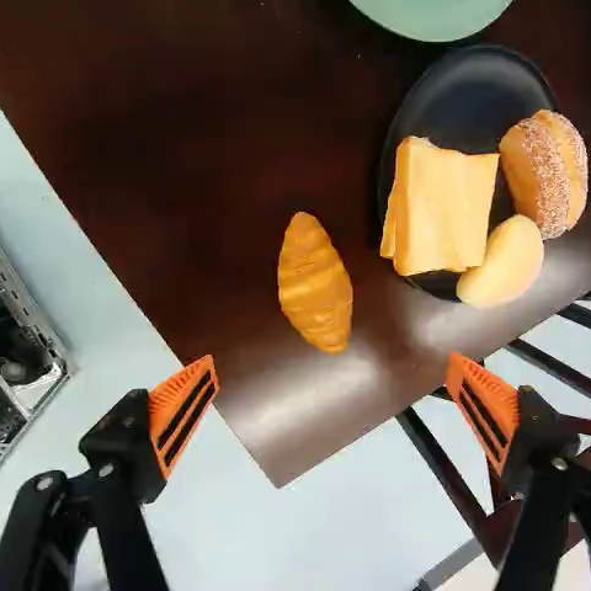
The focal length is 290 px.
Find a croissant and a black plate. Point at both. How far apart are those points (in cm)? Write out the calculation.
Croissant: pixel (314, 283), depth ≈ 25.4 cm
Black plate: pixel (459, 92), depth ≈ 28.3 cm
Gap across the image ≈ 23.4 cm
Depth gap = 28.3 - 25.4 = 2.9 cm
Straight-line distance = √(gap across the image² + depth gap²) = √(23.4² + 2.9²) = 23.6 cm
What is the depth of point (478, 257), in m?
0.306
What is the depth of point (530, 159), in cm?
29.4
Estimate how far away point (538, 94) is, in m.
0.309
